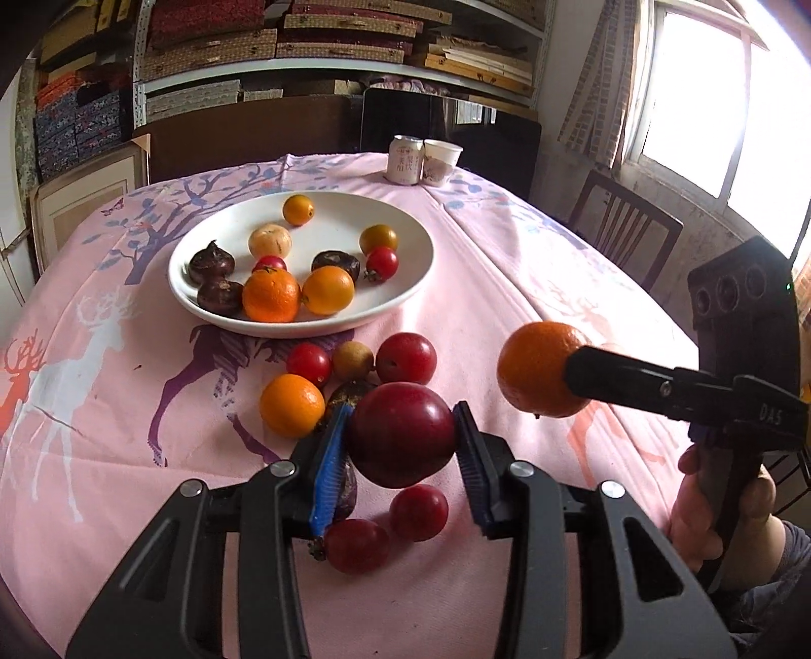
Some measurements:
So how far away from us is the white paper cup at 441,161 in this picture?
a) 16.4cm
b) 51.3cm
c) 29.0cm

b

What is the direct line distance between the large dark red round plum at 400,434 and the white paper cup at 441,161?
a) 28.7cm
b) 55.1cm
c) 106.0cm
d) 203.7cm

b

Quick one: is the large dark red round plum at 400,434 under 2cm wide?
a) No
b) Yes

a

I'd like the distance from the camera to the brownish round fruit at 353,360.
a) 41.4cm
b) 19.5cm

b

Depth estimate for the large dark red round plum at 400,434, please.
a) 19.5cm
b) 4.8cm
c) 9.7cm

c

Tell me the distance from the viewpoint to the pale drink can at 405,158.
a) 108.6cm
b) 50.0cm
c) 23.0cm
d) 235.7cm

b

